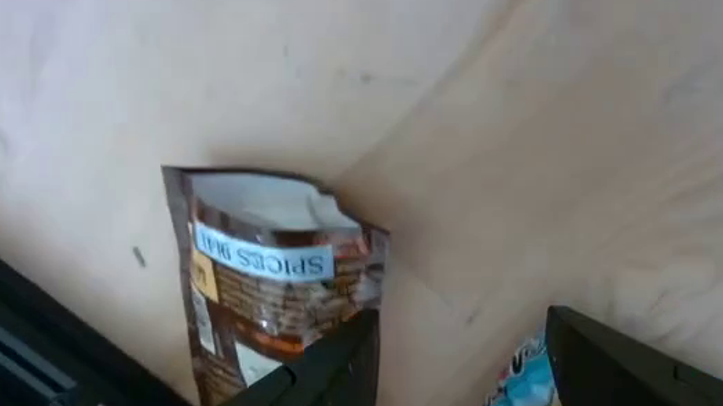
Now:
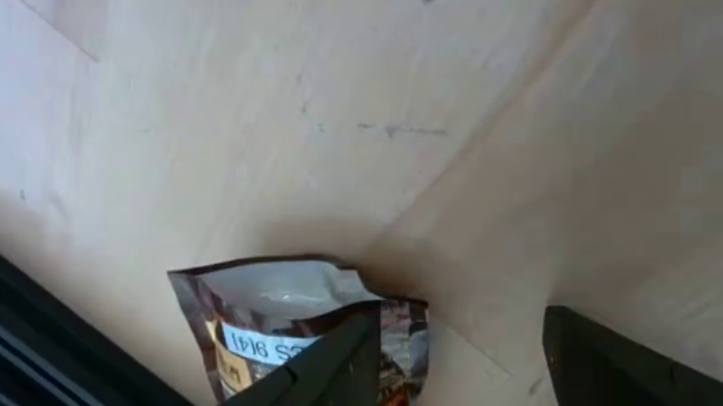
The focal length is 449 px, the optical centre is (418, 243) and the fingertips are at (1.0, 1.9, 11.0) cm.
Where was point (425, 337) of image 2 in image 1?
[382, 268]
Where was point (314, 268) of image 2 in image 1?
[297, 188]
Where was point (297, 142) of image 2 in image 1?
[277, 83]
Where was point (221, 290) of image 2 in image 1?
[207, 194]
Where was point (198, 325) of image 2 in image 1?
[180, 225]
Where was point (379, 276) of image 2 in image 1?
[350, 203]
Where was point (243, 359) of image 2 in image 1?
[210, 259]
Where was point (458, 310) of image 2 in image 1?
[411, 245]
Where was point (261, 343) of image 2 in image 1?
[226, 245]
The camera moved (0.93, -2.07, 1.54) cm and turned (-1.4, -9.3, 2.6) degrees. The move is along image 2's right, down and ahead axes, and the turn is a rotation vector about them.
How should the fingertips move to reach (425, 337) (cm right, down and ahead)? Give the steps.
Same point in image 1: (382, 268)
Lens distortion: small
Corrected for the turn = (382, 268) rotated by (1.4, 9.3, -2.6) degrees = (456, 257)
Parallax in y = 257 − 337 = -80 px
Pixels from centre = 257 − 243 = 14 px
Depth = (focal length × move down − pixels from centre × move ahead) ÷ parallax = (449 × (-2.07) − 14 × 1.54) ÷ (-80) = (-929.43 − 21.56) ÷ (-80) = -950.99 ÷ (-80) = 11.9 cm
Right of the camera = (x − centre x) × depth ÷ focal length = (425 − 418) × 11.9 ÷ 449 = 0.2 cm
Down from the camera = (y − centre y) × depth ÷ focal length = (337 − 243) × 11.9 ÷ 449 = 2.5 cm
Offset = (right, down, depth) − fingertips = (0.2, 2.5, 11.9) − (1.0, 1.9, 11.0) = (-0.8, 0.6, 0.9) cm
Between the fingers? maybe
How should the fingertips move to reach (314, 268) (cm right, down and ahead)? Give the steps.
Same point in image 1: (297, 188)
Lens distortion: small
Corrected for the turn = (297, 188) rotated by (1.4, 9.3, -2.6) degrees = (370, 182)
Parallax in y = 182 − 268 = -86 px
Pixels from centre = 182 − 243 = -61 px
Depth = (focal length × move down − pixels from centre × move ahead) ÷ parallax = (449 × (-2.07) − (-61) × 1.54) ÷ (-86) = (-929.43 − (-93.94)) ÷ (-86) = -835.49 ÷ (-86) = 9.7 cm
Right of the camera = (x − centre x) × depth ÷ focal length = (314 − 418) × 9.7 ÷ 449 = -2.2 cm
Down from the camera = (y − centre y) × depth ÷ focal length = (268 − 243) × 9.7 ÷ 449 = 0.5 cm
Offset = (right, down, depth) − fingertips = (-2.2, 0.5, 9.7) − (1.0, 1.9, 11.0) = (-3.2, -1.4, -1.3) cm
Between the fingers? maybe
